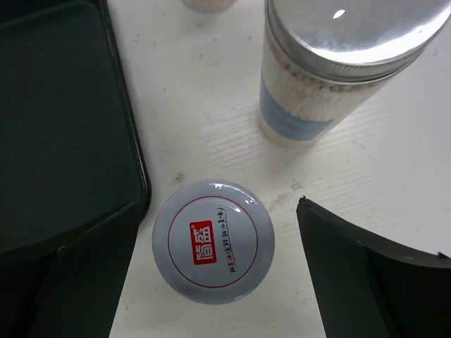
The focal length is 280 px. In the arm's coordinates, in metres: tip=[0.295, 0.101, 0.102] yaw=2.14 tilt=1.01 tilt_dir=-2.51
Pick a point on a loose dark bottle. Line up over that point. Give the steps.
Loose dark bottle: pixel (214, 241)
Going straight down, the gripper lands at: (217, 207)
Error right in the picture ≈ 0.001 m
Error up in the picture ≈ -0.016 m
Picture right, in the arm's axes = (cos(yaw), sin(yaw)) = (cos(2.14), sin(2.14)) = (-0.539, 0.842)
Picture up, in the arm's axes = (-sin(yaw), cos(yaw)) = (-0.842, -0.539)
Move = error right * picture right + error up * picture up = 0.001 * (-0.539, 0.842) + (-0.016) * (-0.842, -0.539) = (0.013, 0.009) m
Goal = tip + move = (0.295, 0.101) + (0.013, 0.009) = (0.308, 0.110) m
Length of the move = sqrt(0.013^2 + 0.009^2) = 0.016 m
Lined up before the move (within 0.02 m)? 0.016 < 0.02, so yes
